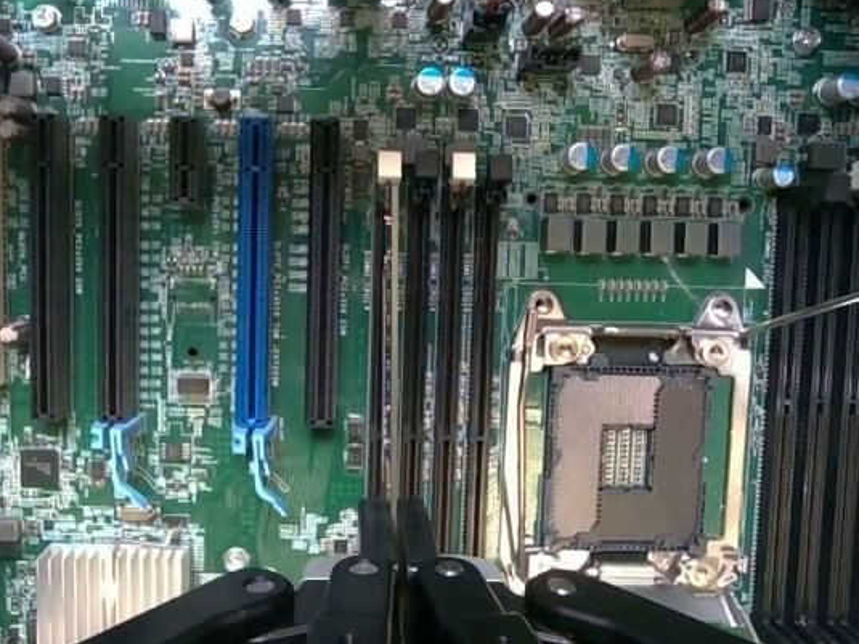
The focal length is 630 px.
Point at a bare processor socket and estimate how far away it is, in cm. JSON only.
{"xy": [626, 453], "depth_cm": 19.8}
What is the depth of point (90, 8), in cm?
18.8
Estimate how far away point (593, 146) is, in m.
0.187
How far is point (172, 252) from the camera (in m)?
0.193
